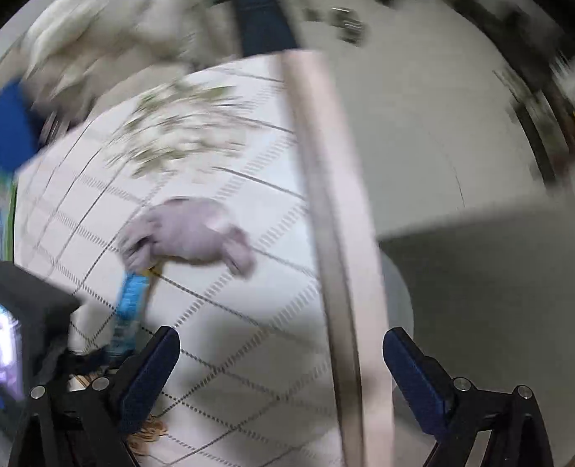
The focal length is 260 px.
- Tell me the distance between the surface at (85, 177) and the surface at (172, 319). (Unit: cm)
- About 18.9 cm.
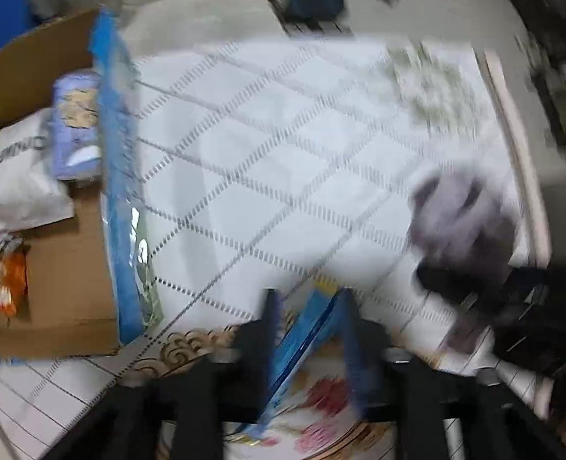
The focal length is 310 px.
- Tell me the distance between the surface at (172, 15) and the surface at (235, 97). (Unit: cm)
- About 52.2 cm.
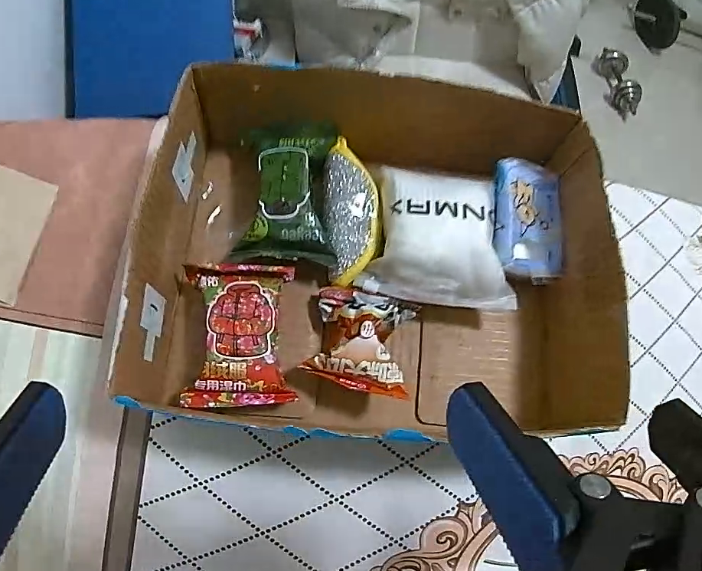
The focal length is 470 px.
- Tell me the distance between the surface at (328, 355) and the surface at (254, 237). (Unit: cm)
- About 10.0 cm.
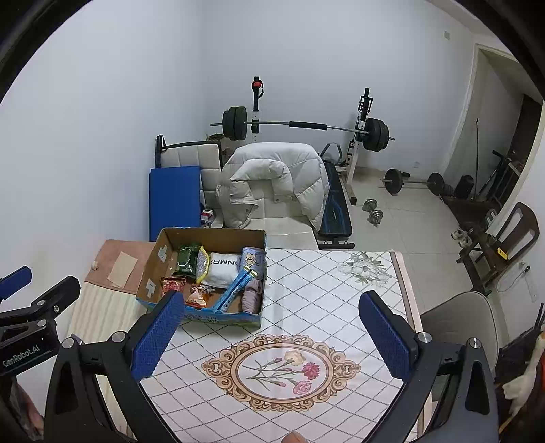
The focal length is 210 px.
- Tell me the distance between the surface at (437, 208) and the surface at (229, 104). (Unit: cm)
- About 258.4 cm.
